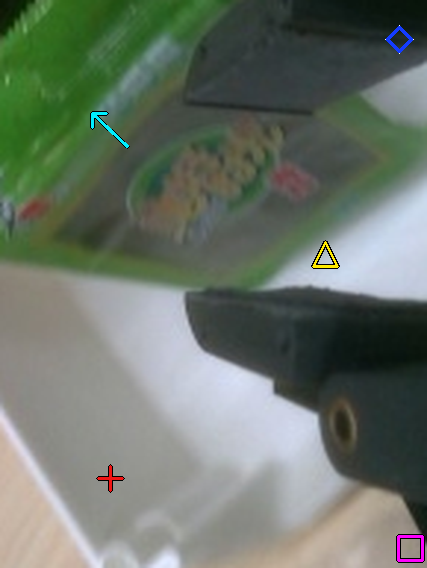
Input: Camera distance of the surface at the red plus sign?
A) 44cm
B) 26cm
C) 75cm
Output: B
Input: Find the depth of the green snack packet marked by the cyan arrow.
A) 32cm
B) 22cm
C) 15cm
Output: C
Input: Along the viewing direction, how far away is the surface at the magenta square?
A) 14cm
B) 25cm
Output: B
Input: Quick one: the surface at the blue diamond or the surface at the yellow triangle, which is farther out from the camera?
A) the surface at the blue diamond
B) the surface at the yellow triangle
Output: B
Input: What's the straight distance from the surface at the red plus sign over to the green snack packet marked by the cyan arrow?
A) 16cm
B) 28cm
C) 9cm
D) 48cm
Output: A
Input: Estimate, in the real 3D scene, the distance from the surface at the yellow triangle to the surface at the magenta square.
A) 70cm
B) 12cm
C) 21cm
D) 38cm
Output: B
